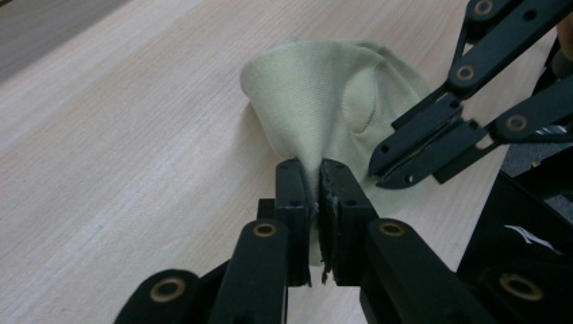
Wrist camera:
What distance is there between the point at [15, 72] and the point at [387, 72], in centimeters?
It's about 17.0 cm.
What distance is there between the point at [175, 211] and the point at [387, 73], in centimeters?
It's about 12.0 cm.
What distance is there between the point at [100, 24] and the point at [204, 34], in centimeters?
It's about 4.9 cm.
From where this photo was taken, how far away is the point at [100, 24], in centimeters?
Estimated at 14.3 cm.
